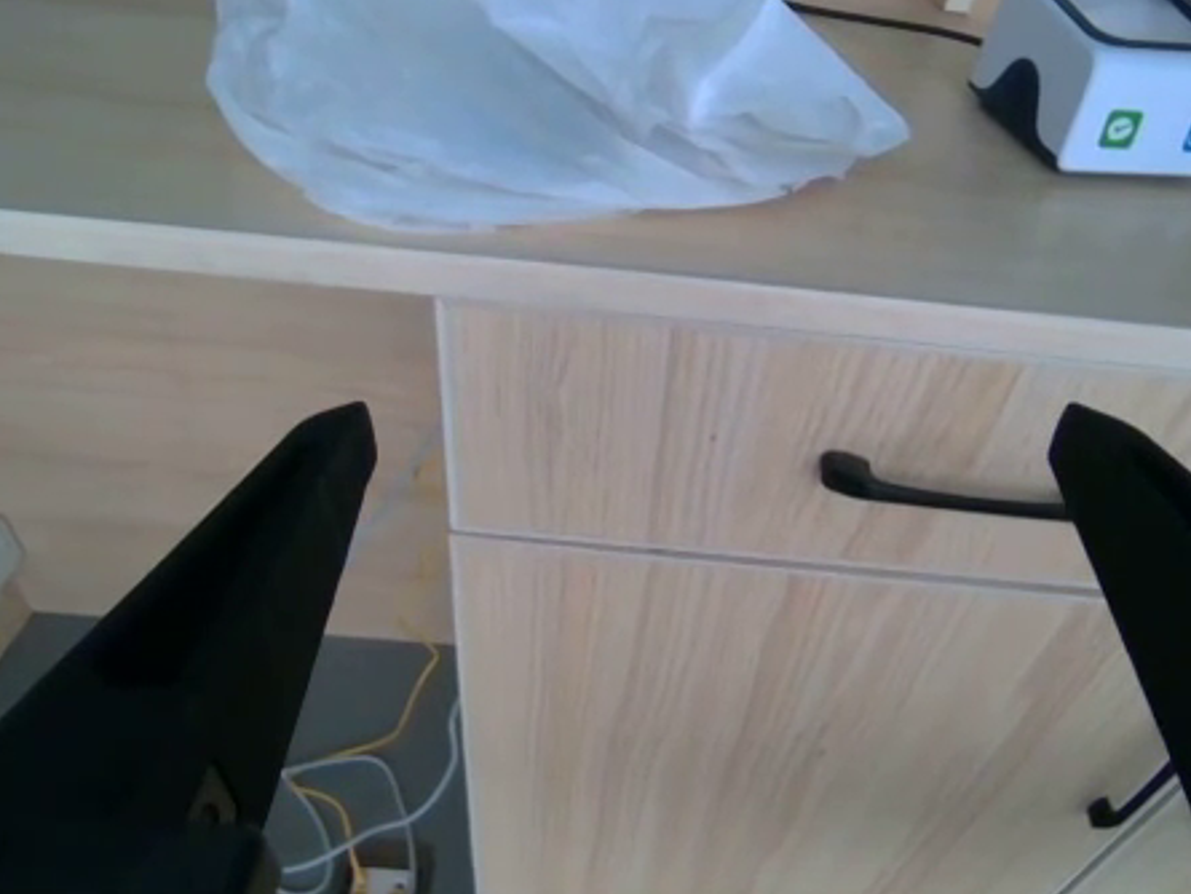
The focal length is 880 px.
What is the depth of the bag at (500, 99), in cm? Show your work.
Actual size: about 23.0 cm
Edge pixels: (212, 99), (881, 99)
Size in the image = 881 - 212 = 669 px
Distance = focal length * actual size / size in the image = 880 * 23.0 / 669 = 30.3 cm
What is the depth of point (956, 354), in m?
0.321
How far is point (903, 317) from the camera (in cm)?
31.1
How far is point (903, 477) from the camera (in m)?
0.366
